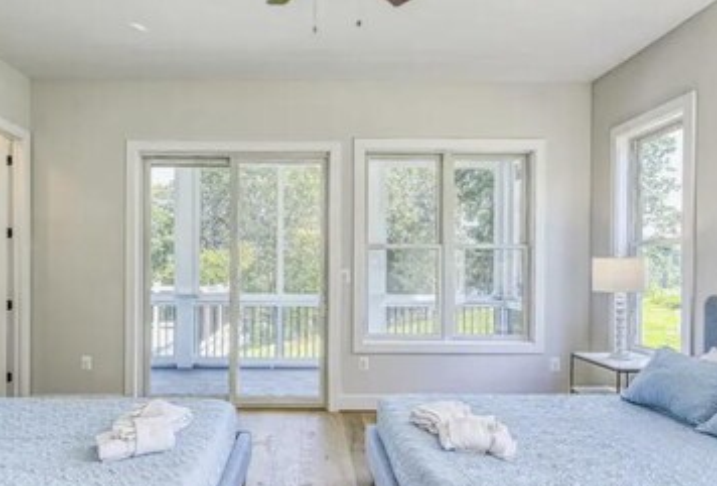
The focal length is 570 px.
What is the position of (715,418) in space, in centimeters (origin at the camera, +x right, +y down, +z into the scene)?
(152, 77, 267)

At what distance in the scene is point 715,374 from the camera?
2.91 meters

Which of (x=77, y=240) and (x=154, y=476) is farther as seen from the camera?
(x=77, y=240)

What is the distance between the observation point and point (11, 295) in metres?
4.34

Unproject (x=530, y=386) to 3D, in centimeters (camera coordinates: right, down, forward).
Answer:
(141, 122, 500)

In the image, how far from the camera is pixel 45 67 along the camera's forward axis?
14.1 feet

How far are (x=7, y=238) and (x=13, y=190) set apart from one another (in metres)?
0.41

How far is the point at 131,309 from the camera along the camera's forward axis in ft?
15.0

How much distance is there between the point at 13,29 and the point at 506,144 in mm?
3864

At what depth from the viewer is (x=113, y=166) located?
182 inches

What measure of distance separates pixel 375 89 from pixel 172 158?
1.84m

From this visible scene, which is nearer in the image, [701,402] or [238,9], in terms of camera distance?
[701,402]

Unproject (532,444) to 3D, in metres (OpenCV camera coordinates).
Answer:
(0.70, 0.84, 2.43)

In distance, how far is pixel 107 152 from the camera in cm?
461

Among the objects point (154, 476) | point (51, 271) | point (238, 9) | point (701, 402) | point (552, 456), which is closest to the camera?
point (154, 476)

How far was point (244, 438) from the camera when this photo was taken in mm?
2922

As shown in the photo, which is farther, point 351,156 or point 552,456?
point 351,156

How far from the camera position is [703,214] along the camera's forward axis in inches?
147

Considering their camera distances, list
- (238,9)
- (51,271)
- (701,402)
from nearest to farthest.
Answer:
(701,402) → (238,9) → (51,271)

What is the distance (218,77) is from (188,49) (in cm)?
65

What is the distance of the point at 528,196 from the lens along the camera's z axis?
5189mm

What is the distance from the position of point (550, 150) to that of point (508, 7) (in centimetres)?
178

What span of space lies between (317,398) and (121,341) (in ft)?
5.73
